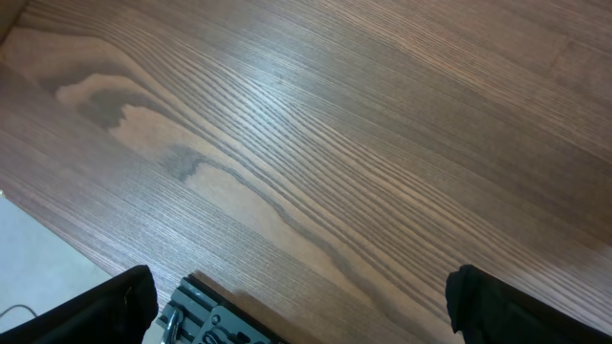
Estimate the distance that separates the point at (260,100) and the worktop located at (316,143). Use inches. 3.4
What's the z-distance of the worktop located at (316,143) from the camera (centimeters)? 36.4
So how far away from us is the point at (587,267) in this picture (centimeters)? 32.2
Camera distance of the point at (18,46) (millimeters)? 422
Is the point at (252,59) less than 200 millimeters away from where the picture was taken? No.
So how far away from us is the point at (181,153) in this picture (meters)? 0.381
